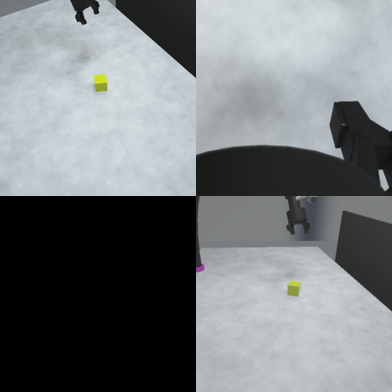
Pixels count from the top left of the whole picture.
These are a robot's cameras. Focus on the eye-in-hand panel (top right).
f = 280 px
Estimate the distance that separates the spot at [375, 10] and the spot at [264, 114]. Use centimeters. They're about 19 centimeters apart.
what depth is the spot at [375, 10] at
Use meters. Roughly 0.35 meters.
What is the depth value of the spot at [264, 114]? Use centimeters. The depth is 37 centimeters.
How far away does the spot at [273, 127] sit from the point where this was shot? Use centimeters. 38 centimeters.
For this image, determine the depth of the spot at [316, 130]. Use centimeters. 39 centimeters from the camera.
